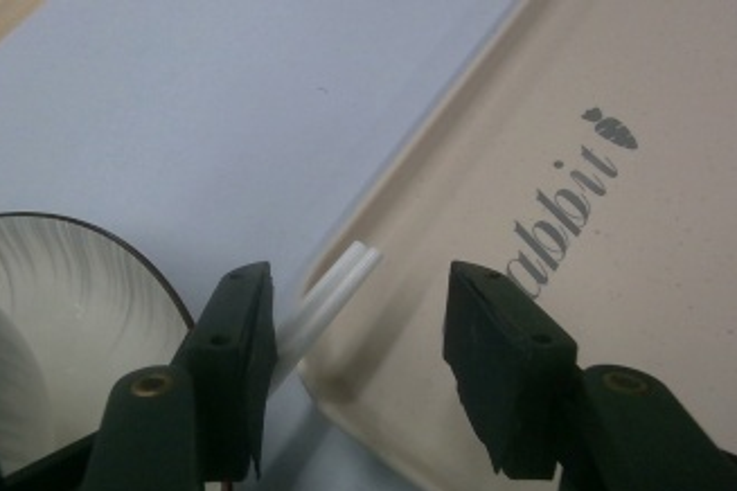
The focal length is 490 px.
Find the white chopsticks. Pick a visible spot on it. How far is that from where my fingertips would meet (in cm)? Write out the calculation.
Where the fingertips would meet: pixel (355, 302), depth: about 11.4 cm
White chopsticks: pixel (327, 302), depth: about 9.9 cm
Ahead = object depth - fingertip depth = 9.9 - 11.4 = -1.5 cm
Right of the fingertips: about -0.7 cm
Down from the fingertips: about -0.1 cm
Total distance = sqrt(ahead^2 + right^2 + down^2) = sqrt((-1.5)^2 + (-0.7)^2 + (-0.1)^2) = 1.7 cm
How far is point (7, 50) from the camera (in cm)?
24.8
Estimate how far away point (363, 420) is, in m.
0.13
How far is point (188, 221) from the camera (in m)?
0.18
